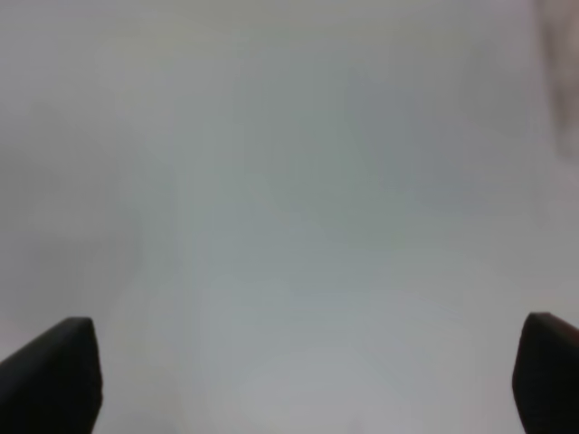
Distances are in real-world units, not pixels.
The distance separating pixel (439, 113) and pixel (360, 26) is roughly 60 mm.
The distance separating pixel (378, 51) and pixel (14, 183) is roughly 202 mm.
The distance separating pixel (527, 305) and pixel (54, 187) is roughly 251 mm.
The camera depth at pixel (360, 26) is 281 mm.
